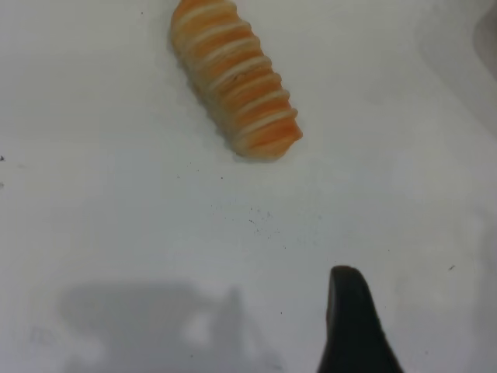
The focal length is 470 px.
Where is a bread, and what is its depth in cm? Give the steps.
Position in the image: (216, 46)
Opposite edges: (199, 96), (267, 57)
Size in pixels = sqrt((267 - 199)**2 + (96 - 57)**2) = 78 px
Actual size ~ 5.6 cm
Distance = focal length * actual size / size in pixels = 470 * 5.6 / 78 = 33.7 cm
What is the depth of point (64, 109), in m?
0.34
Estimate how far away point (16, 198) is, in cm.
31.4
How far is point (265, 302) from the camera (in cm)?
32.7
